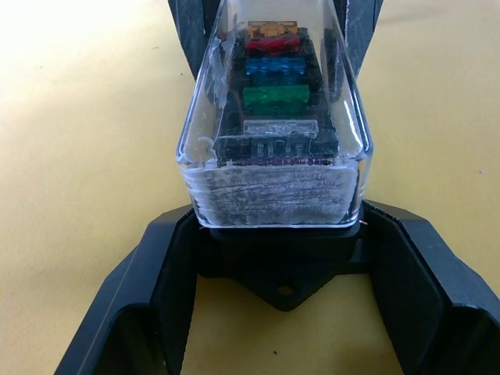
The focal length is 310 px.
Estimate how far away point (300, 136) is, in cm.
7.7
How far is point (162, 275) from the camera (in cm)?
6.1
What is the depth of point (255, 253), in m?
0.075
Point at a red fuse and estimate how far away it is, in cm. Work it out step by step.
Pixel: (266, 46)
Edges: (245, 48), (299, 42)
Size in pixels = √((299 − 245)² + (48 − 42)²) = 54 px
Actual size ≈ 1.8 cm
Depth = focal length × actual size ÷ size in pixels = 310 × 1.8 ÷ 54 = 10.3 cm
